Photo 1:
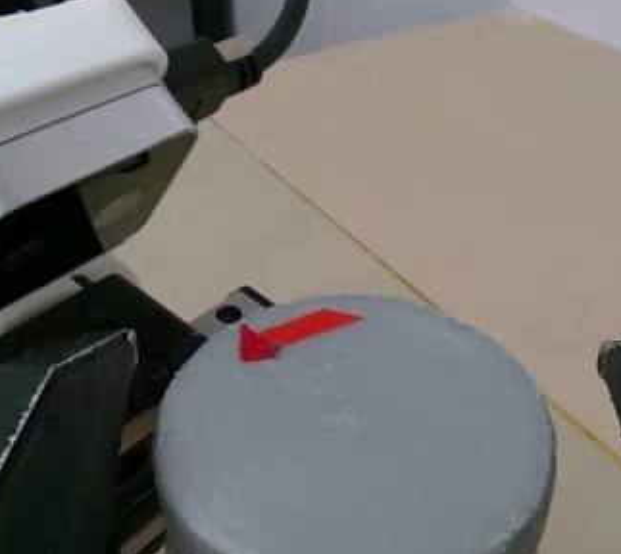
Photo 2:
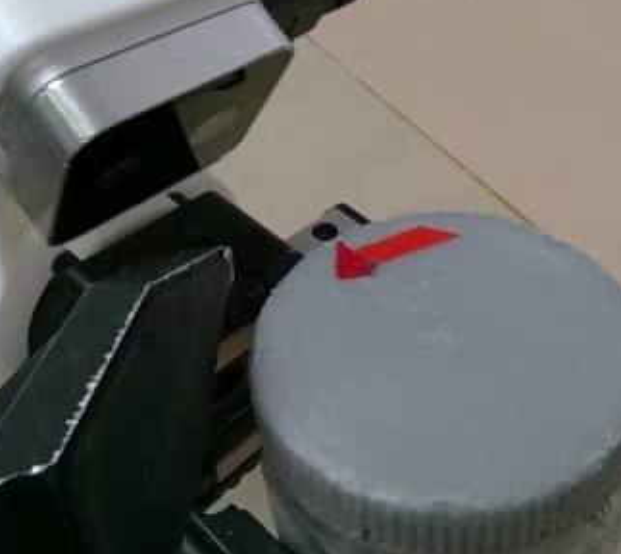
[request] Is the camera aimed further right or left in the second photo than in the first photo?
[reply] left
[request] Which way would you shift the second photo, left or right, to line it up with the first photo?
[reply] left
